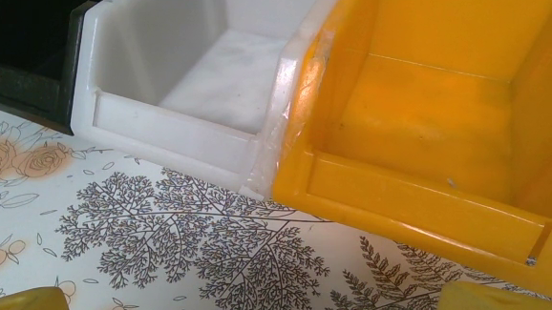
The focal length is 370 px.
Panning which way, left or right, would be sensible if you want the white bin at (x=192, y=53) centred in the shot?
left
If a grasp were aimed at the exact centre of this view, on which side of the white bin at (x=192, y=53) would the gripper close, right or left?
right
